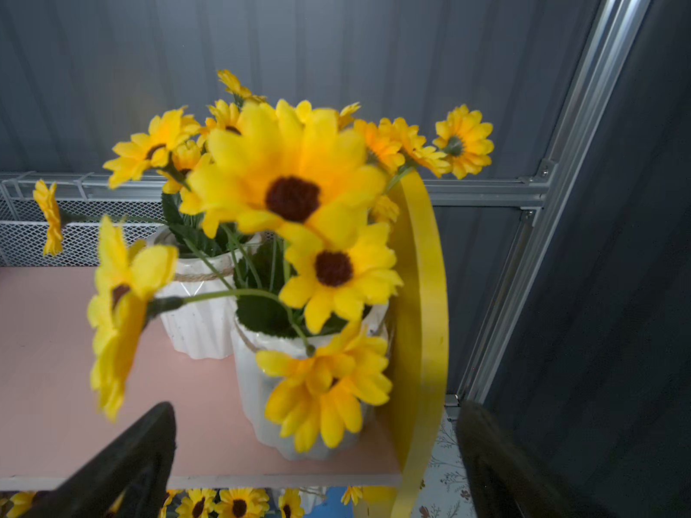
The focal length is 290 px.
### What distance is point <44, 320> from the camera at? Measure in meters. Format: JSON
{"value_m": 0.242}

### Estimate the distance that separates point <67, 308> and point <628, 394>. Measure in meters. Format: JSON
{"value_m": 0.610}

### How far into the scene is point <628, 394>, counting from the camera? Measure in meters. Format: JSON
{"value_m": 0.369}

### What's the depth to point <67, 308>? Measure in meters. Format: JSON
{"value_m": 0.256}

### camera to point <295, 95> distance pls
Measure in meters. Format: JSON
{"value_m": 0.375}

